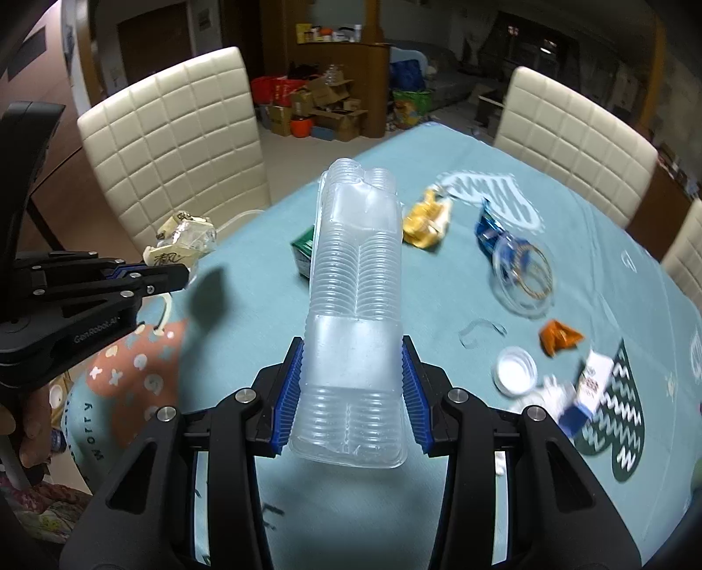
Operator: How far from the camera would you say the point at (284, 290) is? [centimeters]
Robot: approximately 24.0 cm
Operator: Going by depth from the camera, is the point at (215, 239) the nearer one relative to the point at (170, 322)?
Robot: yes
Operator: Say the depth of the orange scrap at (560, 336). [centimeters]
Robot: approximately 19.3 cm
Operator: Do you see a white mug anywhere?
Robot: no
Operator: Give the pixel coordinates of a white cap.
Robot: (516, 371)
